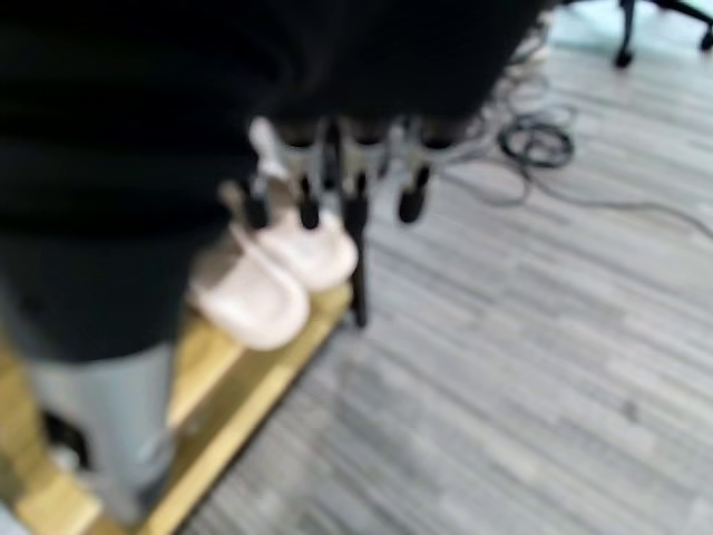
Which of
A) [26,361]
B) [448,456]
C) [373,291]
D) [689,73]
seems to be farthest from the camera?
[689,73]

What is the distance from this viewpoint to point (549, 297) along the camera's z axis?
80.7cm

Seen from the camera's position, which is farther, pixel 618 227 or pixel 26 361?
pixel 618 227

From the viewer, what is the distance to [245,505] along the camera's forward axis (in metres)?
0.63

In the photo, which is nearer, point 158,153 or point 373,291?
point 158,153

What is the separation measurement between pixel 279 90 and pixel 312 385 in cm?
70.3

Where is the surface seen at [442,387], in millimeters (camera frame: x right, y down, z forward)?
(209, 208, 713)

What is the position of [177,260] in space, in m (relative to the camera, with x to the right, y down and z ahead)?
(-0.046, -0.007, 0.100)

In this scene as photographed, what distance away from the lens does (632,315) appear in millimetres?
773

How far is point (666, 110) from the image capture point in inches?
44.06

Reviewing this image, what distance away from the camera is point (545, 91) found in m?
1.19

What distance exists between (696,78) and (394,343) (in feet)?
4.89

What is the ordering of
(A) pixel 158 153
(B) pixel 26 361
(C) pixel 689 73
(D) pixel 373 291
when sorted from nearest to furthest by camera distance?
(A) pixel 158 153
(B) pixel 26 361
(D) pixel 373 291
(C) pixel 689 73

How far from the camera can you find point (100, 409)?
141mm

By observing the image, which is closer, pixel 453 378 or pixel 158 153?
pixel 158 153

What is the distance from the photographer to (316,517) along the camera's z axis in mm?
612

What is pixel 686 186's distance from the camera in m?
0.96

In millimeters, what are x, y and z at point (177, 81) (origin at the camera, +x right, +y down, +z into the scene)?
(-30, -38, 65)

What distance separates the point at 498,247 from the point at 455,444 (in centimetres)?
48.7

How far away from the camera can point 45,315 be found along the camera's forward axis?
10.0 centimetres

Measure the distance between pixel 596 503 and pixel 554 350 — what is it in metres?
0.28

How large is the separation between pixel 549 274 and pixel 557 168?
37.3 cm
